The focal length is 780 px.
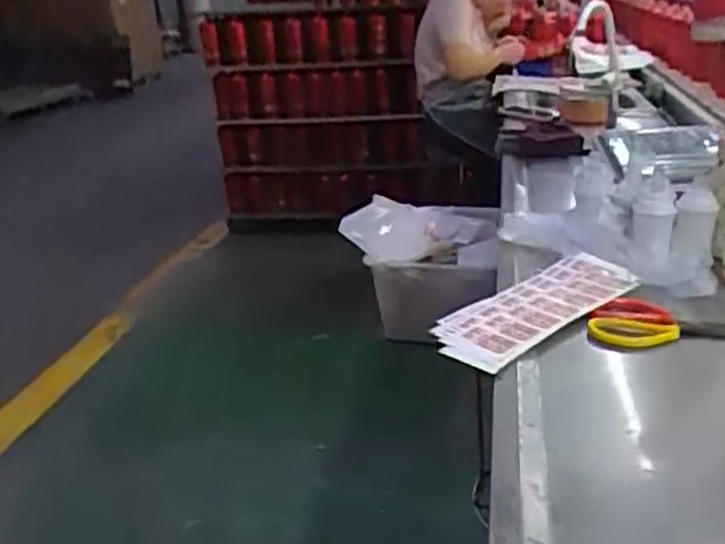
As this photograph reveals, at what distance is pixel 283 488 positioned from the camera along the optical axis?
1.632m

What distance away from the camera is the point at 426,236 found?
95.88 inches

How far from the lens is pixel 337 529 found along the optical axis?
1.511 metres

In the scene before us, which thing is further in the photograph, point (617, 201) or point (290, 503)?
point (290, 503)

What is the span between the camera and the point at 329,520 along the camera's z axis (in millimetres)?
1524

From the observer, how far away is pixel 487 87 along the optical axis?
2553mm

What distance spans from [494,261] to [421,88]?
0.939 m

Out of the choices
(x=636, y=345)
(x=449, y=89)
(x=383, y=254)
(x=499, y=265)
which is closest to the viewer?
(x=636, y=345)

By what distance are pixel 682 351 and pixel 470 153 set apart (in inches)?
70.92

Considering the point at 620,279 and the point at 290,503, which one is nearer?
the point at 620,279

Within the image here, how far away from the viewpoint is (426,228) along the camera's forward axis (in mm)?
2403

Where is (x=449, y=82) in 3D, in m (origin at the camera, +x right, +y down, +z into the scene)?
(0.302, -0.643, 2.669)

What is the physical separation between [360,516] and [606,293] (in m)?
0.815

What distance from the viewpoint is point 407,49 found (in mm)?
2857

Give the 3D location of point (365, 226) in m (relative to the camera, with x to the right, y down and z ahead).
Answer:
(0.014, -0.140, 2.427)

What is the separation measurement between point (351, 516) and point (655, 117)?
1.376m

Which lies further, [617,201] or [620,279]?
[617,201]

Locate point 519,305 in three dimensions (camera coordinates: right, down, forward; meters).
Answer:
(0.189, 0.040, 0.919)

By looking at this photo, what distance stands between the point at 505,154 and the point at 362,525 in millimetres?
853

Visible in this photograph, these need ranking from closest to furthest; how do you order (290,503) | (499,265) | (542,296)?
(542,296), (290,503), (499,265)

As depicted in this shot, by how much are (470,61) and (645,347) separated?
1.823m

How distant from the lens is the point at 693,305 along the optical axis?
0.961 m

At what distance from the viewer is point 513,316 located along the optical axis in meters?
0.876
